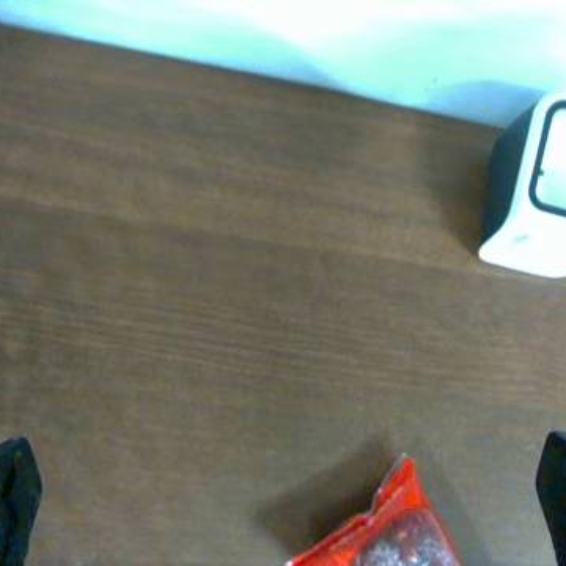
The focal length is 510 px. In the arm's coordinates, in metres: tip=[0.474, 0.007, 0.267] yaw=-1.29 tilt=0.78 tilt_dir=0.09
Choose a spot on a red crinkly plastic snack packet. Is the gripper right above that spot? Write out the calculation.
Red crinkly plastic snack packet: at (393, 535)
Where the gripper would land: (215, 447)
Error right in the picture: about 0.117 m
Error up in the picture: about -0.052 m
Picture right, in the arm's axes = (cos(yaw), sin(yaw)) = (cos(-1.29), sin(-1.29)) = (0.277, -0.961)
Picture up, in the arm's axes = (-sin(yaw), cos(yaw)) = (0.961, 0.277)
Move = error right * picture right + error up * picture up = 0.117 * (0.277, -0.961) + (-0.052) * (0.961, 0.277) = (-0.018, -0.127) m
New position = tip + move = (0.474, 0.007) + (-0.018, -0.127) = (0.456, -0.120) m
Length of the move = sqrt((-0.018)^2 + (-0.127)^2) = 0.128 m
Lined up (within 0.02 m)? 0.128 >= 0.02, so no
